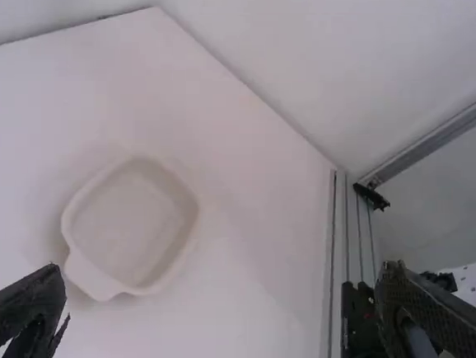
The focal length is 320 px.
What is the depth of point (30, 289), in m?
0.077
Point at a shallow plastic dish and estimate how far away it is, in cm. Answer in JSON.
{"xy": [128, 223], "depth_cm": 42.3}
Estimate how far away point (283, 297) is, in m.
0.513
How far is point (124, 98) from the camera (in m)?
0.573
